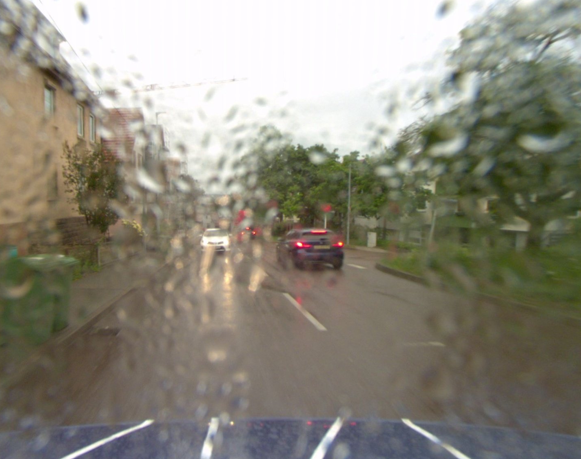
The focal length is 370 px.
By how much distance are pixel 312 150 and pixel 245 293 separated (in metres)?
39.4

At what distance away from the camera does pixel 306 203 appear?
43.9 m

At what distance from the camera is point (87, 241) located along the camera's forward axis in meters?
15.6

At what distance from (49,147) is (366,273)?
39.2ft

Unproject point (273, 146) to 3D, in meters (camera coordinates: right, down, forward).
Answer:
(-2.61, -10.71, 48.39)

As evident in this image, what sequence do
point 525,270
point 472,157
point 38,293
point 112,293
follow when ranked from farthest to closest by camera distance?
point 525,270 > point 472,157 > point 112,293 > point 38,293

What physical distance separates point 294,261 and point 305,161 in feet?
113

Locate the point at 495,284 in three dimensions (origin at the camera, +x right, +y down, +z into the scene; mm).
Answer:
(4158, 1167, 8887)

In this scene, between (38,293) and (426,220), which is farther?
(426,220)

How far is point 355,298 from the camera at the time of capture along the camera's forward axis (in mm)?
8572

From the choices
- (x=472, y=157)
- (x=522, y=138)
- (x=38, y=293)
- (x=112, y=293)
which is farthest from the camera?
(x=472, y=157)

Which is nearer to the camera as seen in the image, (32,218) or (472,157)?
(472,157)

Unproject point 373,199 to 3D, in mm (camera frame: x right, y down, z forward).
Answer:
(6165, -2375, 31543)

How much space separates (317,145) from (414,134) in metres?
36.8

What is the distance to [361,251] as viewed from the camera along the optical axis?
2620 centimetres

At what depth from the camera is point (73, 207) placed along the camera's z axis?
557 inches

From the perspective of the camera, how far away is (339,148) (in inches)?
1905

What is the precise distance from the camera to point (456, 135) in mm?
9445

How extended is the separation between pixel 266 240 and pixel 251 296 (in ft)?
91.1

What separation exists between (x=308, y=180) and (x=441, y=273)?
3606 cm

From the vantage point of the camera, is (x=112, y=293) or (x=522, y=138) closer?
(x=112, y=293)

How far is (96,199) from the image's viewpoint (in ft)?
42.8

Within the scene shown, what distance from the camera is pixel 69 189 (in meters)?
13.8
